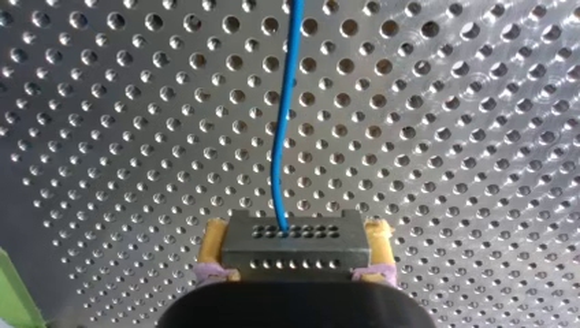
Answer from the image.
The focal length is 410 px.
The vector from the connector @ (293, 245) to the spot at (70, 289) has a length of 0.314 metres.
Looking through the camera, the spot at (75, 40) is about 0.219 metres away.
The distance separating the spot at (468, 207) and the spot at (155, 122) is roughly 0.207 metres.
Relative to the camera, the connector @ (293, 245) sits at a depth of 0.110 metres.
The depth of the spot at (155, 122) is 0.247 metres.
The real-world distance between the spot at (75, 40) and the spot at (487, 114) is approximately 0.227 metres.
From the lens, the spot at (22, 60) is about 0.228 metres away.
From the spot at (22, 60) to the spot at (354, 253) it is 0.221 metres.
